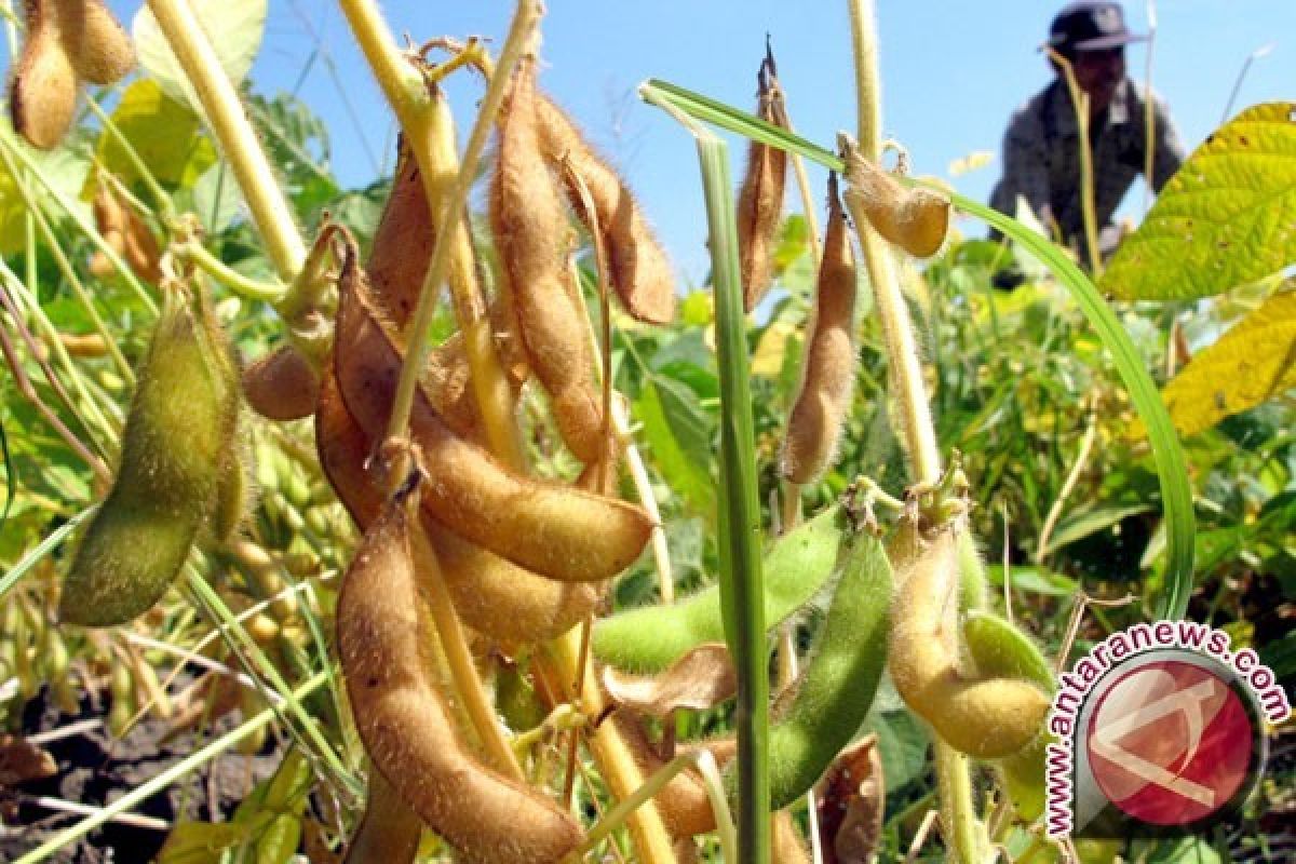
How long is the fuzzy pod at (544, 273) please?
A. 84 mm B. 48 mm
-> B
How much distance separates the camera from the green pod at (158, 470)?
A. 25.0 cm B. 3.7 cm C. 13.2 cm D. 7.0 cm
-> A
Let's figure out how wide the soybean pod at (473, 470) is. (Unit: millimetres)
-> 9 mm
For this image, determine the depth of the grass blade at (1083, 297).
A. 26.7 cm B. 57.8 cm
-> A
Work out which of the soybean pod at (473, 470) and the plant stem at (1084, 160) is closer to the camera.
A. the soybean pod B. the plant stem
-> A
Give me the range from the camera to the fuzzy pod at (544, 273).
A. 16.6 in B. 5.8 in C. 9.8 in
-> C
